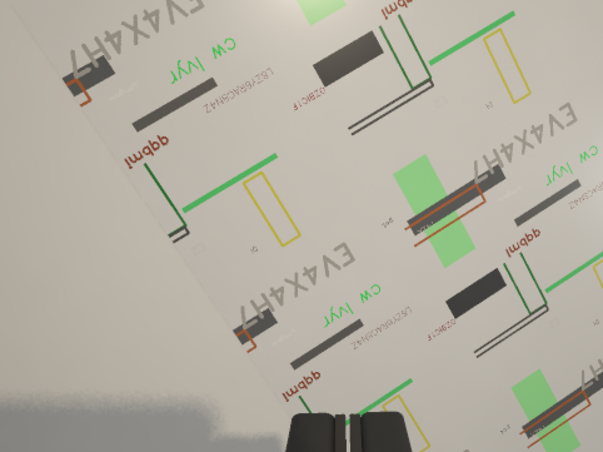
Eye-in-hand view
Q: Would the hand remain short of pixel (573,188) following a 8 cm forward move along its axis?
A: Yes
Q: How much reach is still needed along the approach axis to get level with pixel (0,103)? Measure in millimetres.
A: 97 mm
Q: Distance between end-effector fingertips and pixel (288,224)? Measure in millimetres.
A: 104 mm
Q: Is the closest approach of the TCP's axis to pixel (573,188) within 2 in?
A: No
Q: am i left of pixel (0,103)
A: No
